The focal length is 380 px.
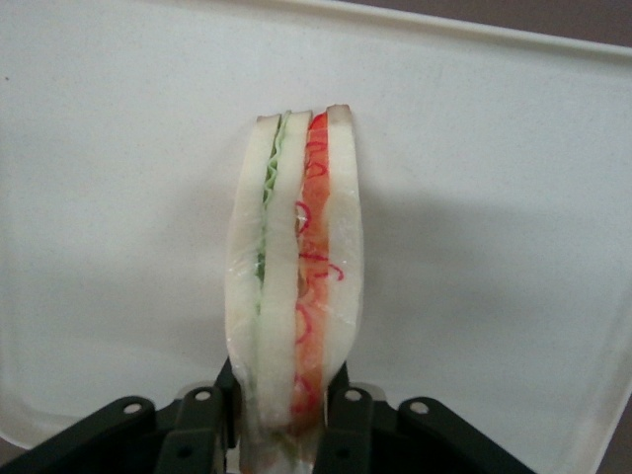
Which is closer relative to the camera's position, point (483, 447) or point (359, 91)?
point (483, 447)

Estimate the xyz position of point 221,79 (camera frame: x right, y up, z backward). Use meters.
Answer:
(-0.047, 0.078, -0.183)

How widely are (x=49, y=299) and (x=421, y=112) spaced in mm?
227

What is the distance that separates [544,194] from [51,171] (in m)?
0.255

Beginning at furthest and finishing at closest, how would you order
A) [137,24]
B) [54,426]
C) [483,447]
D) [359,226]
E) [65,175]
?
[54,426]
[65,175]
[137,24]
[359,226]
[483,447]

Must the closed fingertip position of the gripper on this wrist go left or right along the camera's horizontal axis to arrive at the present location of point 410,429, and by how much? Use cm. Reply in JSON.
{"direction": "right", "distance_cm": 3.7}

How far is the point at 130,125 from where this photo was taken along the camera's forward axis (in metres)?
0.189

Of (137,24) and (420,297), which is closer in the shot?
(137,24)

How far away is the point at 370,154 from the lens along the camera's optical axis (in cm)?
19.3

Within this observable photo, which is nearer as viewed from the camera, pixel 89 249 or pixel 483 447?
pixel 483 447

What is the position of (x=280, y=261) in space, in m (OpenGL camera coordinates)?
(-0.013, -0.007, -0.136)

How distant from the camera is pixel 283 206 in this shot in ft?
0.481

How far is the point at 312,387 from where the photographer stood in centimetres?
12.4

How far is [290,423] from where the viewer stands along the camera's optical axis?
4.87 inches

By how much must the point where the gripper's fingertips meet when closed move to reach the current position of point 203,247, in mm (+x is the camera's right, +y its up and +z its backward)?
(-50, 50, -44)

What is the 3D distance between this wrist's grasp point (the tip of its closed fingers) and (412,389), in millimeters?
104

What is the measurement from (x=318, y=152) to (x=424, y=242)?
8.0cm

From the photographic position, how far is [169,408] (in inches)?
4.65

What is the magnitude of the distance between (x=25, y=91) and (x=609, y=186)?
29.6 cm

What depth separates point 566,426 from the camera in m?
0.239

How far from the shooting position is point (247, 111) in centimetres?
18.7

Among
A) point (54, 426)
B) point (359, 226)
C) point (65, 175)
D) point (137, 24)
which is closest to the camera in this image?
point (359, 226)

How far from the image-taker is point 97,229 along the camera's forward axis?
0.205m

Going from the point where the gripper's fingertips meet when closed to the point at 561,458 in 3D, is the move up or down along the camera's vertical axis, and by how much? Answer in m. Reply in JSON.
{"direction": "down", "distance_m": 0.088}

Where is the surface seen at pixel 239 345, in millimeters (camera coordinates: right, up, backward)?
(-26, -34, -126)

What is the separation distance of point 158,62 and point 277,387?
0.157 m

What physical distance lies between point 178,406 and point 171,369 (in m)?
0.126
